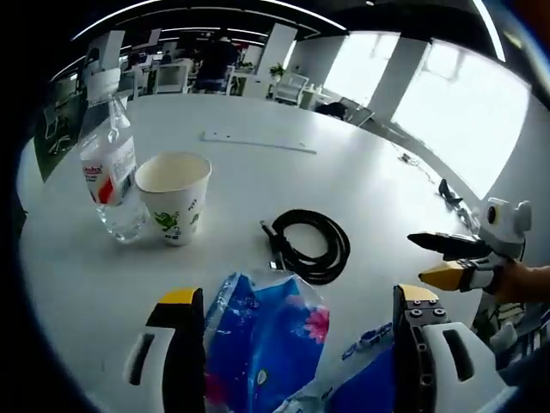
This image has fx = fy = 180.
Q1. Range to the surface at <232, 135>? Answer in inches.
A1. 15.7 in.

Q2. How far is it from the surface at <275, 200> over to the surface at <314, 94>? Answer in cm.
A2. 319.7 cm.

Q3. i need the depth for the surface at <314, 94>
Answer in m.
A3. 2.696 m.

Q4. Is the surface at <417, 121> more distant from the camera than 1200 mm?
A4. Yes.

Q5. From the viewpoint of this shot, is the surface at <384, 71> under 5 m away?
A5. Yes.

